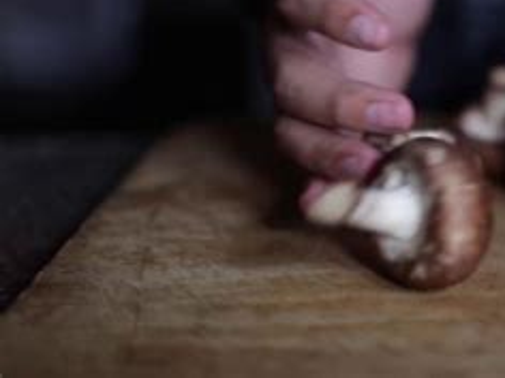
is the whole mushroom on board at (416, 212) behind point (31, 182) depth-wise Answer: No
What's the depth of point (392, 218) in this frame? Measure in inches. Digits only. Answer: 24.9
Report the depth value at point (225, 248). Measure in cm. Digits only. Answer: 67.2
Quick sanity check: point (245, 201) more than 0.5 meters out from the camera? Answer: Yes
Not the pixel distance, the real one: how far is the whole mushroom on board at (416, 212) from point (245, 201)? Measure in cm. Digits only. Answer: 11.2
